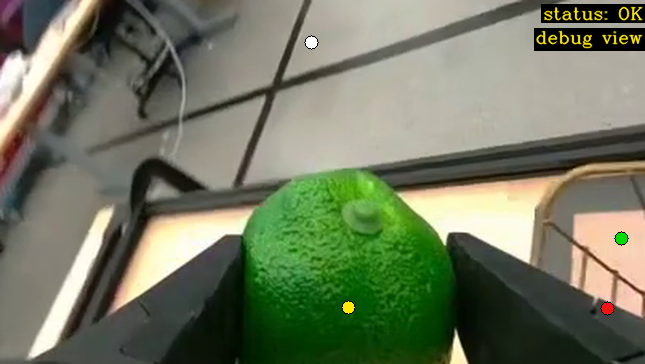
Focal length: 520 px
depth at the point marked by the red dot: 7cm.
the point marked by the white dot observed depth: 246cm.
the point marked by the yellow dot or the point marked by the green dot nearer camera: The point marked by the yellow dot.
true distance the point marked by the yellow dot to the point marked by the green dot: 29cm.
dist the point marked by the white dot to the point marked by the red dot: 248cm.
